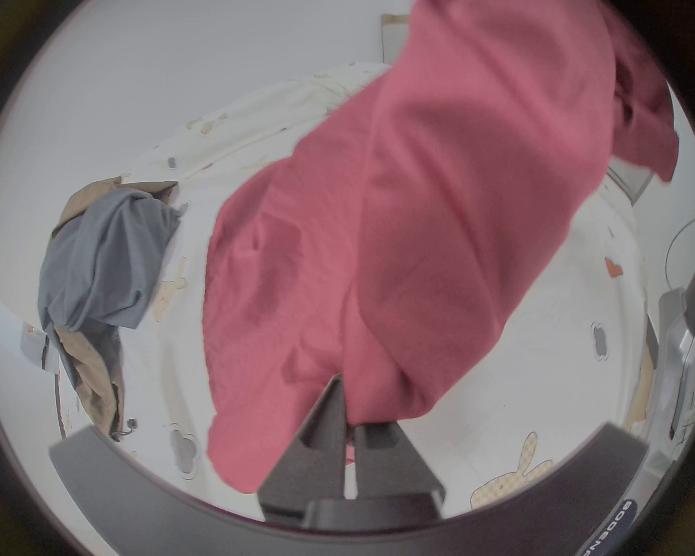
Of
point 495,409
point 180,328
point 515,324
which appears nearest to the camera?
point 495,409

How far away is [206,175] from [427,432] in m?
0.543

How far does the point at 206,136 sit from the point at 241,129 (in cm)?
10.1

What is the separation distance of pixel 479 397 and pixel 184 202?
0.507 m

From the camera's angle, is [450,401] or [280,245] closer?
[450,401]

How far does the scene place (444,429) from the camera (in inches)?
3.97

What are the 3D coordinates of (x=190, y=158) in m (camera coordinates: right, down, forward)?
(-0.408, -0.313, 0.344)

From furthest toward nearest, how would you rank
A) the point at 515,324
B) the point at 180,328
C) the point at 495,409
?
the point at 180,328 > the point at 515,324 > the point at 495,409

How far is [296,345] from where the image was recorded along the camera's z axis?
125 mm

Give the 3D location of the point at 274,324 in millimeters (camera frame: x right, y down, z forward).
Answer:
(-57, 36, 138)

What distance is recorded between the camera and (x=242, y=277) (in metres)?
0.157

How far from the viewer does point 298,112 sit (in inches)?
14.39

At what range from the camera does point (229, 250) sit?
0.177m

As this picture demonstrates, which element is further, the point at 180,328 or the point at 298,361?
the point at 180,328

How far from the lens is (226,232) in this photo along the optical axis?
0.181 m

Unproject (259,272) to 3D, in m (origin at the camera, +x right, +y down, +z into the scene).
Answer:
(-0.075, -0.006, 0.153)

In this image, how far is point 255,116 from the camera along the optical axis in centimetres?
34.4

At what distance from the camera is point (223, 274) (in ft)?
0.551

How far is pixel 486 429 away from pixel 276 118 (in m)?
0.638

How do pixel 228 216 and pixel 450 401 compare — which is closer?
pixel 450 401

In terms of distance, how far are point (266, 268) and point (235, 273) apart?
3.9 centimetres

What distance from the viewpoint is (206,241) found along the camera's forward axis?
209mm
